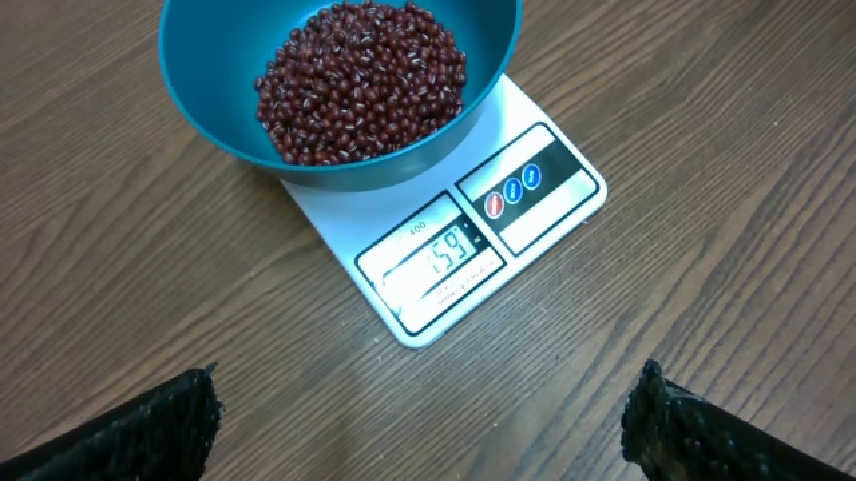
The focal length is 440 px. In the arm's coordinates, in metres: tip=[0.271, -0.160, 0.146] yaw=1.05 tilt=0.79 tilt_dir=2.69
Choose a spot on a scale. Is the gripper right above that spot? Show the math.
Scale: pixel (432, 238)
Going straight down, the gripper lands at: (445, 393)
Gap right in the image ≈ -0.006 m
Gap up in the image ≈ 0.083 m
Image right, in the arm's axes = (cos(yaw), sin(yaw)) = (cos(1.05), sin(1.05)) = (0.498, 0.867)
Image up, in the arm's axes = (-sin(yaw), cos(yaw)) = (-0.867, 0.498)
Move = gap right × image right + gap up × image up = -0.006 × (0.498, 0.867) + 0.083 × (-0.867, 0.498) = (-0.075, 0.036) m
Target = tip + move = (0.271, -0.160) + (-0.075, 0.036) = (0.196, -0.124) m
Distance to move = √((-0.075)² + 0.036²) = 0.083 m
Lined up (within 0.02 m)? 0.083 ≥ 0.02, so no
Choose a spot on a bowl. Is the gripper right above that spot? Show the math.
Bowl: pixel (221, 39)
Going straight down, the gripper lands at: (445, 393)
Gap right in the image ≈ -0.118 m
Gap up in the image ≈ 0.179 m
Image right, in the arm's axes = (cos(yaw), sin(yaw)) = (cos(1.05), sin(1.05)) = (0.498, 0.867)
Image up, in the arm's axes = (-sin(yaw), cos(yaw)) = (-0.867, 0.498)
Move = gap right × image right + gap up × image up = -0.118 × (0.498, 0.867) + 0.179 × (-0.867, 0.498) = (-0.214, -0.013) m
Target = tip + move = (0.271, -0.160) + (-0.214, -0.013) = (0.057, -0.173) m
Distance to move = √((-0.214)² + (-0.013)²) = 0.214 m
Lined up (within 0.02 m)? 0.214 ≥ 0.02, so no
